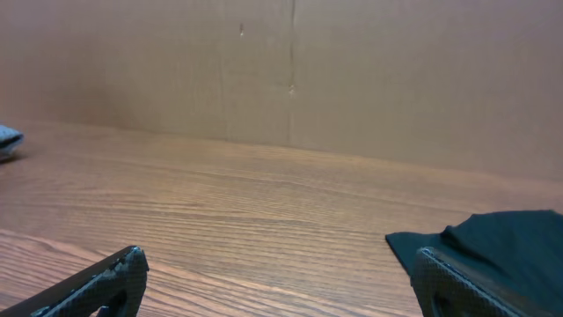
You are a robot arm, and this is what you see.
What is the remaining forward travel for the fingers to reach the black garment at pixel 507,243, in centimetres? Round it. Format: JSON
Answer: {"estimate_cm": 21}
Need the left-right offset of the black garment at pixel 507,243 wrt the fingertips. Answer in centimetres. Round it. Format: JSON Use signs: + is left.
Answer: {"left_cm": -29}
